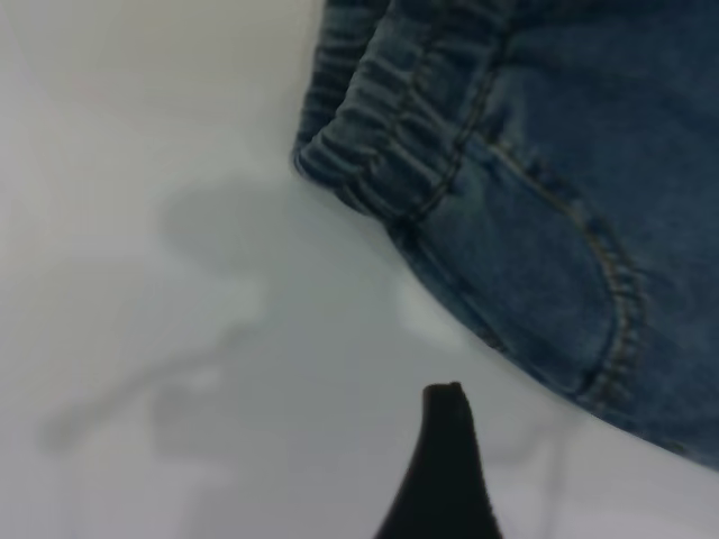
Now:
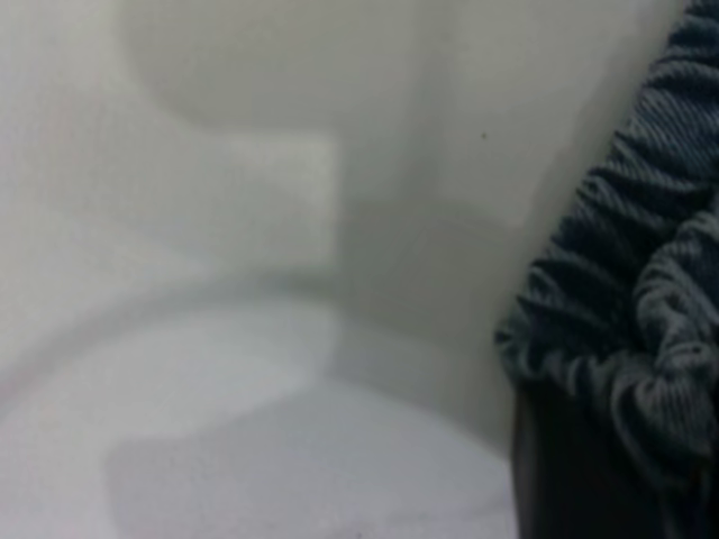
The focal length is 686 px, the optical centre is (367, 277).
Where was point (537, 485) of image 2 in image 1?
on the gripper
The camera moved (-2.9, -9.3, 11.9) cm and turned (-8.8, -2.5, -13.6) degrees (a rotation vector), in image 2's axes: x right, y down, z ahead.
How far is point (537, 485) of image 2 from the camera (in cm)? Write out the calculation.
Match in image 1: it moves with the camera, so can't triangulate
Depth by eye ≈ 9.4 cm
